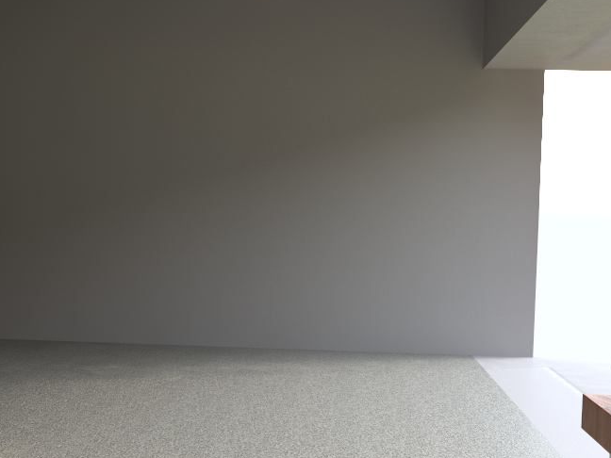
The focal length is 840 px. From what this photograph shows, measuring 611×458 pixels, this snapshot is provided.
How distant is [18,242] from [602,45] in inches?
189

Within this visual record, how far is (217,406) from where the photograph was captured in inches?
188

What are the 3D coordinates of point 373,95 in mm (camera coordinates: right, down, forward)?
(553, -1079, 6851)

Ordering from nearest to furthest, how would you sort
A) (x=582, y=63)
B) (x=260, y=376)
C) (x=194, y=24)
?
(x=260, y=376), (x=582, y=63), (x=194, y=24)

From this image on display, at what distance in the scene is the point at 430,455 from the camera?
391 cm

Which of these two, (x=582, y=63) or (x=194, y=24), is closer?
(x=582, y=63)

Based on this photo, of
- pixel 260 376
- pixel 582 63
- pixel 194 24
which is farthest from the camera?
pixel 194 24

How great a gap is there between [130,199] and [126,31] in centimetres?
138

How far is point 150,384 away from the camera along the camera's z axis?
17.5ft

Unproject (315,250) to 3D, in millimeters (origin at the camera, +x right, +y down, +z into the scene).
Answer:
(81, 176, 6892)

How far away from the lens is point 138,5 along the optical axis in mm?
6934

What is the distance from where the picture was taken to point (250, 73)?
6897 mm

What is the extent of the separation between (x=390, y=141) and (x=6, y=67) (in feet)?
10.7

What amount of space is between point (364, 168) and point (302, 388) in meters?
2.21

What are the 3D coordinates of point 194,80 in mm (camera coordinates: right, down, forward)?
(-913, -1220, 6920)

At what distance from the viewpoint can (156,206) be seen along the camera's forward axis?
6.95m

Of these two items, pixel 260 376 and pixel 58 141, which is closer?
pixel 260 376

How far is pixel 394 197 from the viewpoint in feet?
22.5

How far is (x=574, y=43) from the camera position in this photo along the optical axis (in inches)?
226

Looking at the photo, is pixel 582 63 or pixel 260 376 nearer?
pixel 260 376

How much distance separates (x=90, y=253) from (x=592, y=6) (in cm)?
433

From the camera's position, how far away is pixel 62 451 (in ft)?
12.5

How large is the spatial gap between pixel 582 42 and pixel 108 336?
4.32 meters
